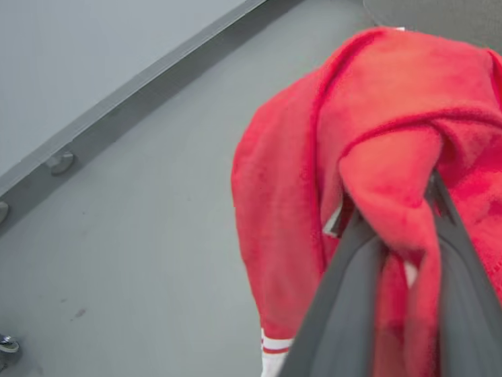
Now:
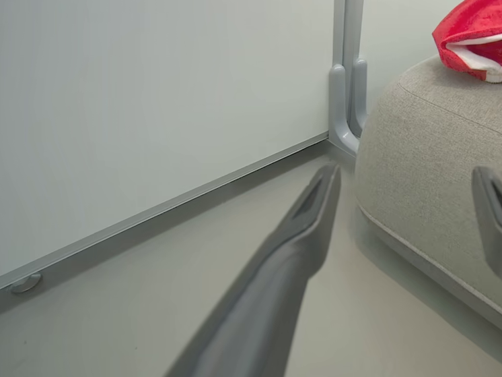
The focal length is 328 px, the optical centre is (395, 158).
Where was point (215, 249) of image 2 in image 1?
[234, 101]
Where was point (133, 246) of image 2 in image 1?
[150, 113]
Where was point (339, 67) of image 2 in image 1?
out of view
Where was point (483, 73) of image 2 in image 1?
out of view
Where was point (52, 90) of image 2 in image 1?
out of view
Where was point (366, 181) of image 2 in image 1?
out of view
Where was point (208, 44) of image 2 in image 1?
out of view
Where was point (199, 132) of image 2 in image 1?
out of view
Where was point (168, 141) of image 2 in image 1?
out of view
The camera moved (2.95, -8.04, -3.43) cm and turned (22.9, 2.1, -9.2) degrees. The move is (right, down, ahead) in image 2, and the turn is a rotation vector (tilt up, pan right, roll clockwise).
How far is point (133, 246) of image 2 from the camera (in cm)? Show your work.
Same point in image 1: (150, 113)
Lens distortion: too large to triangulate
Depth: about 53.6 cm
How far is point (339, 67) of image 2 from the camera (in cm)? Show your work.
Same point in image 1: out of view, so can't triangulate
Depth: about 68.7 cm
